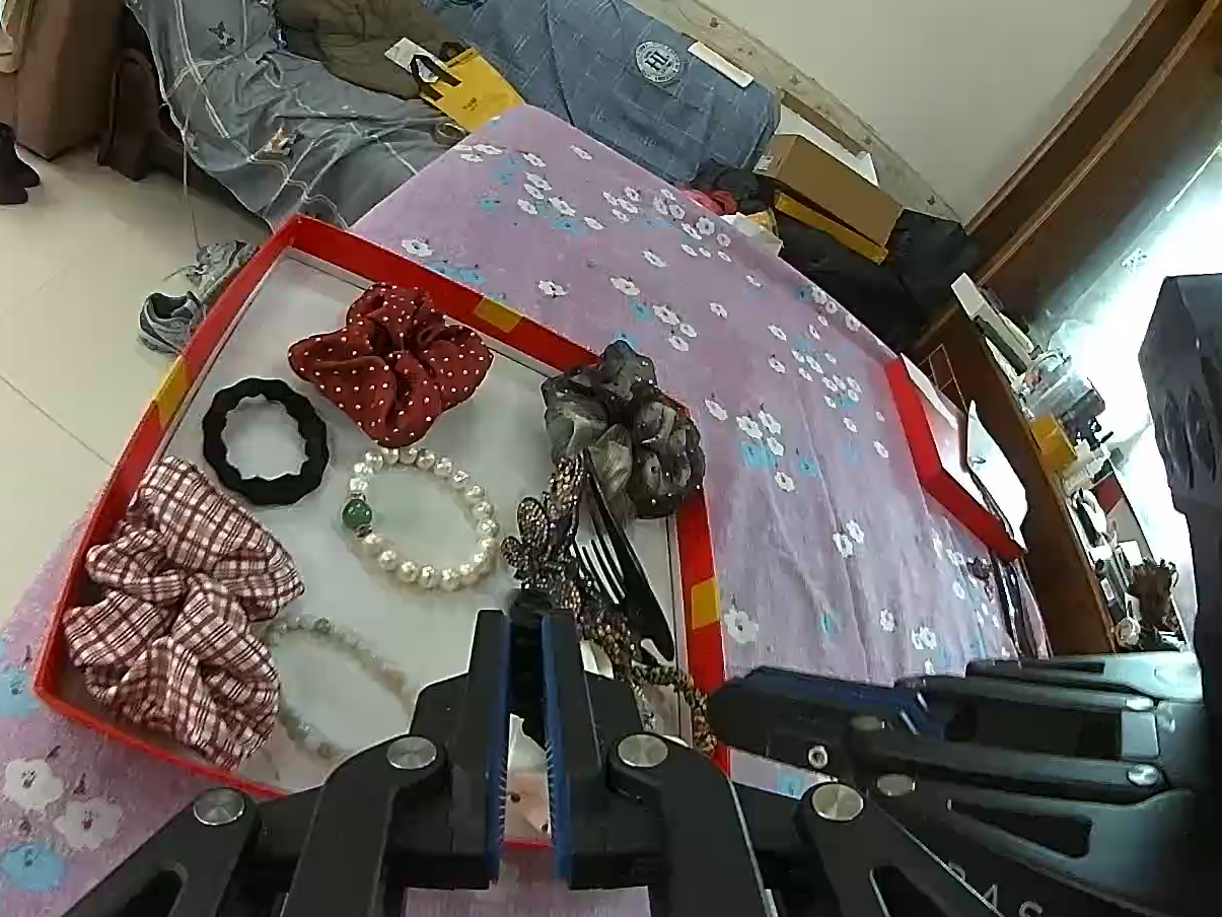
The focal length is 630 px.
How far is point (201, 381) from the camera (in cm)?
24.0
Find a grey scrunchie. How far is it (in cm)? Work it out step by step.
Location: (641, 441)
Edges: (574, 369), (673, 512)
Span in the image = sqrt((673 - 574)**2 + (512 - 369)**2) = 174 px
Real span ~ 9.1 cm
Depth = focal length * real span / span in the image = 630 * 9.1 / 174 = 32.9 cm
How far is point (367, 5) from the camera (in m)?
1.295
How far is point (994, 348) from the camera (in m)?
1.089
